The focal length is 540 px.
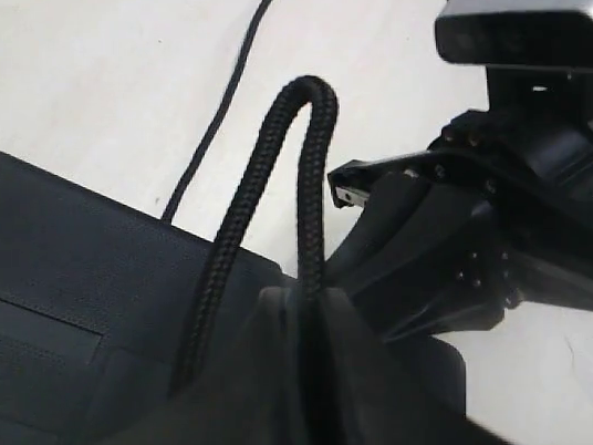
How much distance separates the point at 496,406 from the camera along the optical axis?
0.38 metres

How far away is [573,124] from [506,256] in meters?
0.06

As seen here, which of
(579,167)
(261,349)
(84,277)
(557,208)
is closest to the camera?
(261,349)

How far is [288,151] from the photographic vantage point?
1.332 ft

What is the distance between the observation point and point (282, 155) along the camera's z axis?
0.40 meters

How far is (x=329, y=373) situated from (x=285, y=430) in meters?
0.02

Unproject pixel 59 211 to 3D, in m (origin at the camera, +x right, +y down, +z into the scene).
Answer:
(-0.102, -0.005, 0.239)

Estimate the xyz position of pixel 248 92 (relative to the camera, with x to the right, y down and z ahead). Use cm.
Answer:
(-3.7, -9.9, 41.5)

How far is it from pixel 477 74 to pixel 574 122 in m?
0.40

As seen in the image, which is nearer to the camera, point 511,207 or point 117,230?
point 511,207

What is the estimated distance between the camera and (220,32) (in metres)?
0.43

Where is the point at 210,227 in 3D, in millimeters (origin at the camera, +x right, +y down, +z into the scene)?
(-54, 3, 347)

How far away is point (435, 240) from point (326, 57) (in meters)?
0.33

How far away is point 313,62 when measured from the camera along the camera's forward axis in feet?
1.52

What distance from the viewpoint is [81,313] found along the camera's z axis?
0.22 m

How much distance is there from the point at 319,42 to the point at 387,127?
98mm

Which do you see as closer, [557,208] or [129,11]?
[557,208]

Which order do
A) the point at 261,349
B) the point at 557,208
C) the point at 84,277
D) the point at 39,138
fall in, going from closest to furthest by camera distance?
the point at 261,349 → the point at 557,208 → the point at 84,277 → the point at 39,138

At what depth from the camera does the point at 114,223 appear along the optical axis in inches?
9.76

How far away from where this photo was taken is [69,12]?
379mm

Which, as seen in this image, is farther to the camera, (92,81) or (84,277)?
(92,81)

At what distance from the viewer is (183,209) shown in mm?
344

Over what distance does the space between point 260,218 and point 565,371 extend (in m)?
0.26
